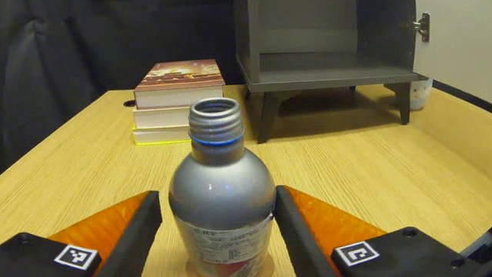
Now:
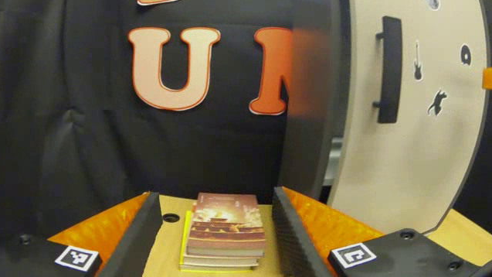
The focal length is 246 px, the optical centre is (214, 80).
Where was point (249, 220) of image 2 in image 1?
[206, 70]
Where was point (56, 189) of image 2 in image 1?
[22, 104]
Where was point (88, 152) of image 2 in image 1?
[51, 61]
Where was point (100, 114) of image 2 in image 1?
[60, 21]
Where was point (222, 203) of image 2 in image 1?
[178, 65]
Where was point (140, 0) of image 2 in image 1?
out of view
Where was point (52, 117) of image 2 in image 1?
[16, 30]
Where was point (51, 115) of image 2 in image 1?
[14, 28]
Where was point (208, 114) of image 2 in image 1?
out of view
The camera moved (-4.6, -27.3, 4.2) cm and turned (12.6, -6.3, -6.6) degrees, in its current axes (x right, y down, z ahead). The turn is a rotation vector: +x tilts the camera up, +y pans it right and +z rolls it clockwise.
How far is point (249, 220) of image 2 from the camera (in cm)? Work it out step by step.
Same point in image 1: (206, 70)
Lens distortion: too large to triangulate
Depth by eye ≈ 48.5 cm
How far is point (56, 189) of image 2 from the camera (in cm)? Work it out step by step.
Same point in image 1: (22, 104)
Lens distortion: too large to triangulate
Depth by eye ≈ 67.7 cm
